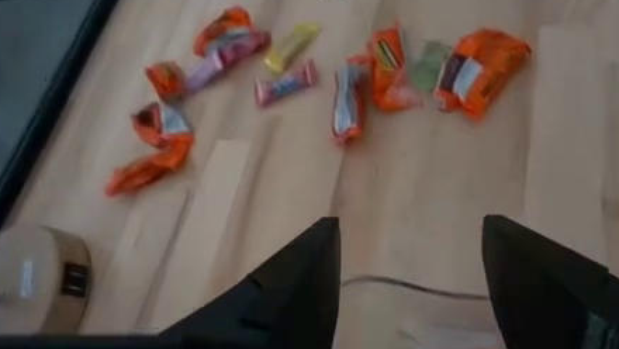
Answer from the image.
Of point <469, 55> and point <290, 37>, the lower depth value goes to point <469, 55>.
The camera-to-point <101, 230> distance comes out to 0.46 metres.
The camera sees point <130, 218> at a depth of 0.45 metres.
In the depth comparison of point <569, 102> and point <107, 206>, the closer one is point <569, 102>.
